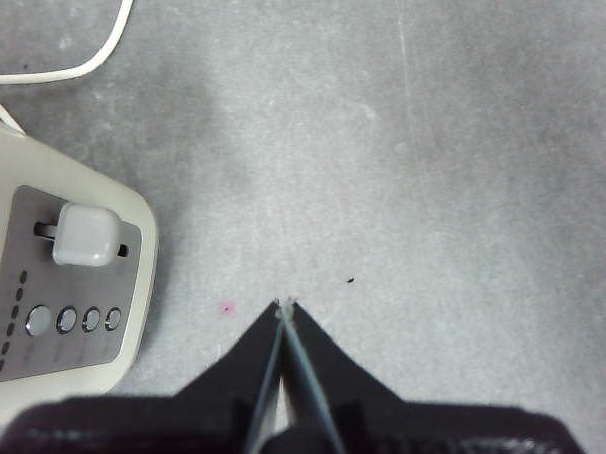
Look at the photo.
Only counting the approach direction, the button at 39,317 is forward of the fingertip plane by 6.3 cm.
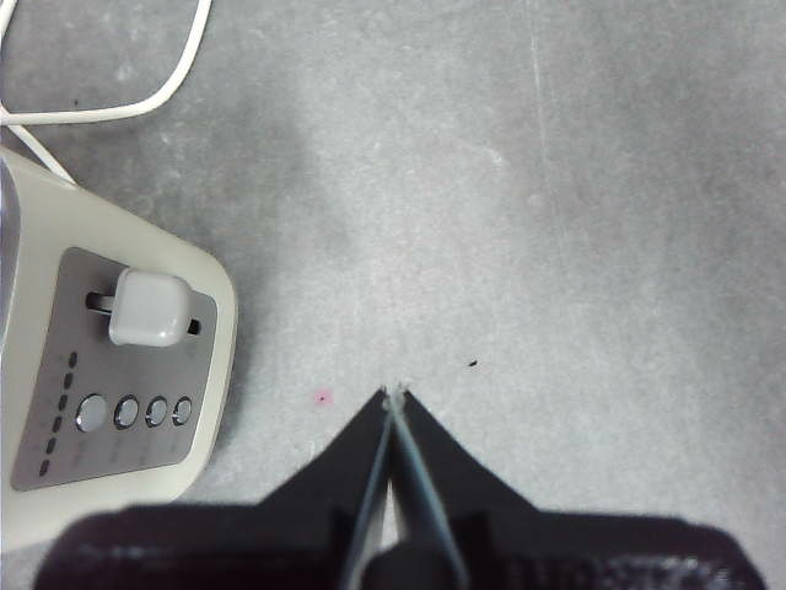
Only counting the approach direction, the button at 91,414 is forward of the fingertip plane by 6.3 cm.
